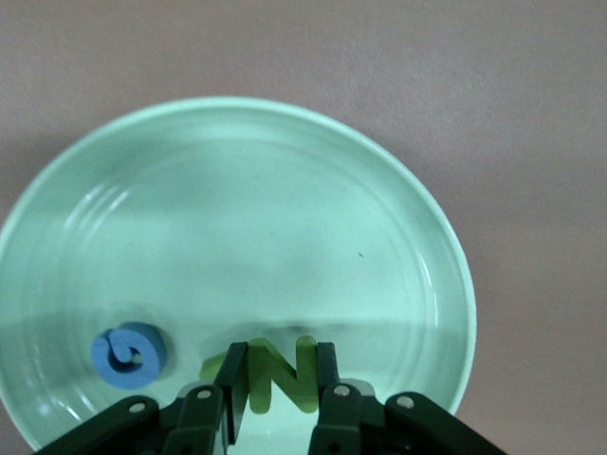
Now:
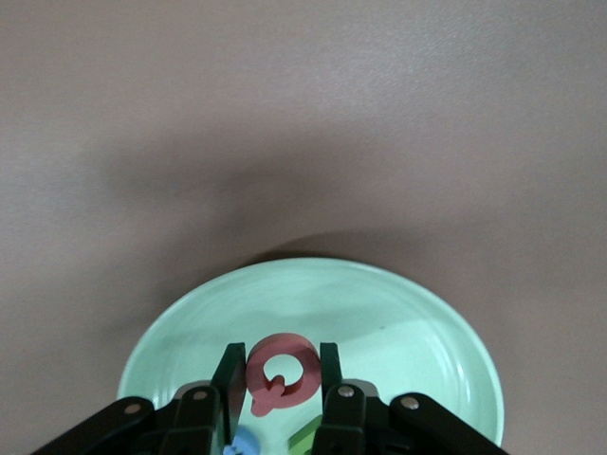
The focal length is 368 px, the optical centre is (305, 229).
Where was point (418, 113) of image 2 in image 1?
[485, 16]
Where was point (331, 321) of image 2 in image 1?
[306, 227]
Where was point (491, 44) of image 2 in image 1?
out of view
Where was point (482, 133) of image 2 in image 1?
[540, 66]
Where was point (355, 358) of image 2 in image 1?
[317, 283]
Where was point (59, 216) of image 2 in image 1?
out of view
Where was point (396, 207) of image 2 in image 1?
[425, 116]
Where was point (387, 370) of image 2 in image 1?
[348, 308]
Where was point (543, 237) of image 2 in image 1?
[560, 208]
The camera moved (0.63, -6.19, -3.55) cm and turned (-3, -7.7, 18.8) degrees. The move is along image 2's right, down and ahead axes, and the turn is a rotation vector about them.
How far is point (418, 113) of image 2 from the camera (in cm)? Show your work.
Same point in image 1: (485, 16)
Lens distortion: small
With the camera's turn undone = (485, 16) rotated by (3, 7.7, -18.8) degrees = (465, -87)
Parallax in y = -87 − 113 = -200 px
Pixels from centre = -87 − 229 = -316 px
Depth = (focal length × move down − pixels from centre × move ahead) ÷ parallax = (368 × (-6.19) − (-316) × (-3.55)) ÷ (-200) = (-2277.92 − 1121.8) ÷ (-200) = -3399.72 ÷ (-200) = 17.0 cm
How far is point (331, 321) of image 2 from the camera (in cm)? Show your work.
Same point in image 1: (306, 227)
Lens distortion: small
With the camera's turn undone = (306, 227) rotated by (3, 7.7, -18.8) degrees = (351, 200)
Parallax in y = 200 − 321 = -121 px
Pixels from centre = 200 − 229 = -29 px
Depth = (focal length × move down − pixels from centre × move ahead) ÷ parallax = (368 × (-6.19) − (-29) × (-3.55)) ÷ (-121) = (-2277.92 − 102.95) ÷ (-121) = -2380.87 ÷ (-121) = 19.7 cm
